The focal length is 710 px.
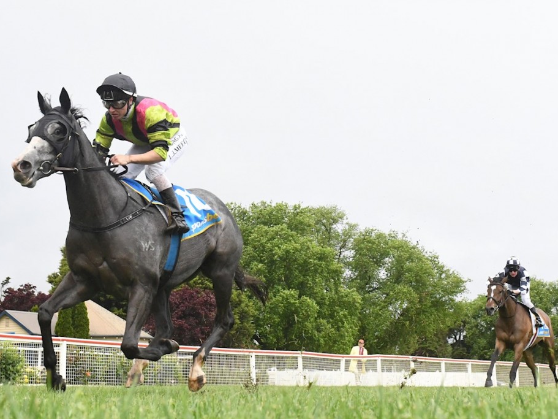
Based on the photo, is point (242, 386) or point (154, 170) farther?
point (242, 386)

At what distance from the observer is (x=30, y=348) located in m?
13.4

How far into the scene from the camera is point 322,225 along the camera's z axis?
2387 inches

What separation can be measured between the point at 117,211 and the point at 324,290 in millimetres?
42310

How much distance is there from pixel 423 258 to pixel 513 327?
42.5 meters

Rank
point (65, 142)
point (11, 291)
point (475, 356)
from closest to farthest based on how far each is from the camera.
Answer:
1. point (65, 142)
2. point (11, 291)
3. point (475, 356)

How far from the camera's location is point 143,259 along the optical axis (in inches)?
235

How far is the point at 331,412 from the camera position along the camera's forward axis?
9.71ft

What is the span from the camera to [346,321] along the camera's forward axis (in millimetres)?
47369

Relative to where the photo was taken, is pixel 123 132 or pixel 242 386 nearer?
pixel 123 132

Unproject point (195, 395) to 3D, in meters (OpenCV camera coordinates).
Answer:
(-0.61, 1.34, 5.11)

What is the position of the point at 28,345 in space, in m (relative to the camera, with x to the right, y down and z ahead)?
(-4.73, 2.55, 13.37)

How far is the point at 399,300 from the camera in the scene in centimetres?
5368

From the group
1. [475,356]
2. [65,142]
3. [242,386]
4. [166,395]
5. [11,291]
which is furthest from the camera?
[475,356]

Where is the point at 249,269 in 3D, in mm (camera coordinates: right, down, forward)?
(-1917, 3915, 46190)

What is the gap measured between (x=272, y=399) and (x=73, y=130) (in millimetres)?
3138

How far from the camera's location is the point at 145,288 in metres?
5.95

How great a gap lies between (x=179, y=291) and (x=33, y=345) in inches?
1214

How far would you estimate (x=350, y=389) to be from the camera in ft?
25.3

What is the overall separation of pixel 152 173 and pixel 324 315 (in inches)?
1626

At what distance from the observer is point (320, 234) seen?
5862 centimetres

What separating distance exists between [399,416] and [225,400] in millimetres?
1619

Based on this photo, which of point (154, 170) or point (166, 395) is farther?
point (154, 170)
